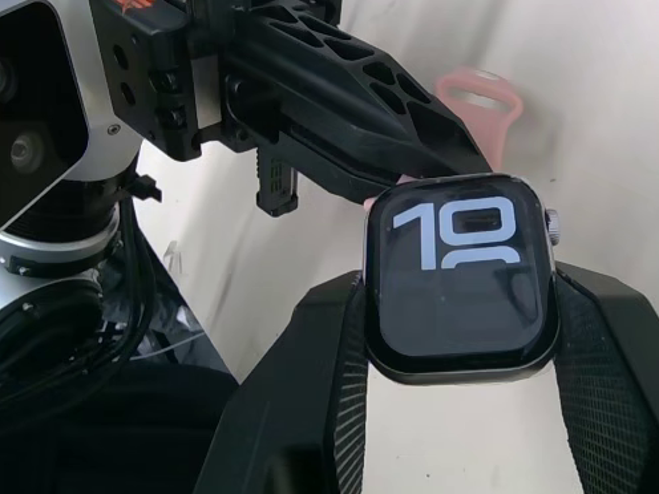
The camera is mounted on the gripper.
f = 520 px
Which border of the image, left or right, is farther from the watch? Left
Sliding the camera sideways to get the watch out of the shot quickest, which way should it move, right or left? Left
